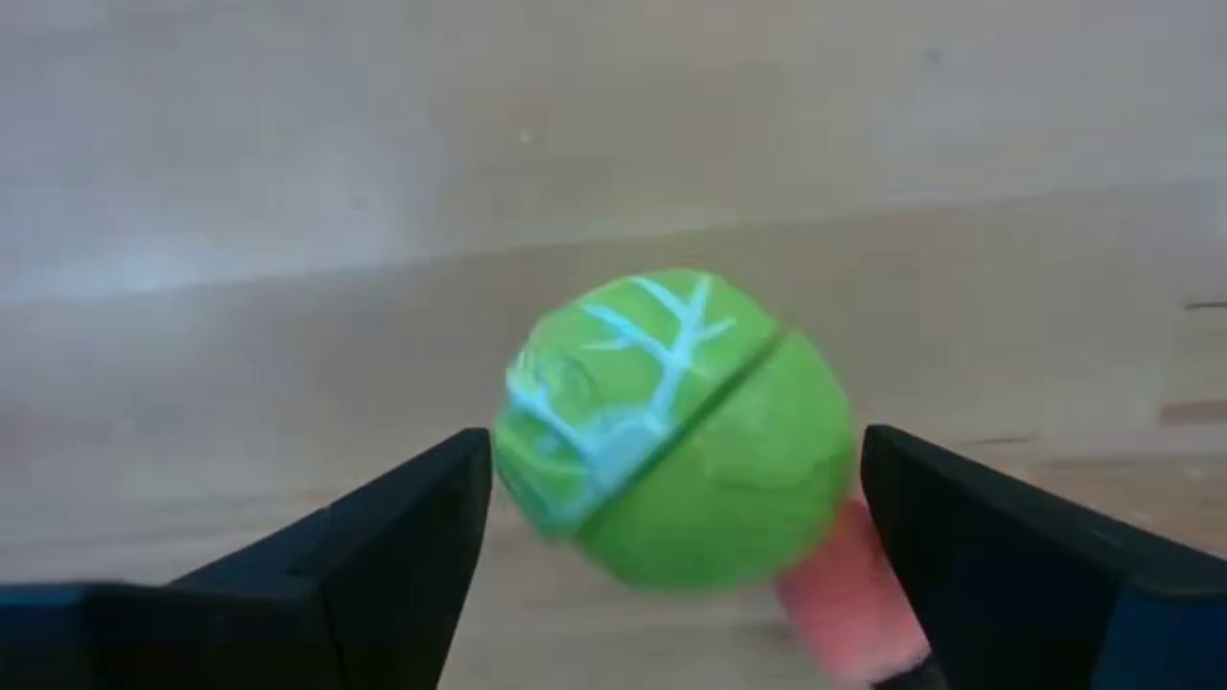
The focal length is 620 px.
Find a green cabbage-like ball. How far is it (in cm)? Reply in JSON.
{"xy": [675, 424], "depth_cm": 8.8}
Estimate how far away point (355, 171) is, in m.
0.11
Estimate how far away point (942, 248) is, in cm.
10.7
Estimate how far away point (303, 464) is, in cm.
13.4
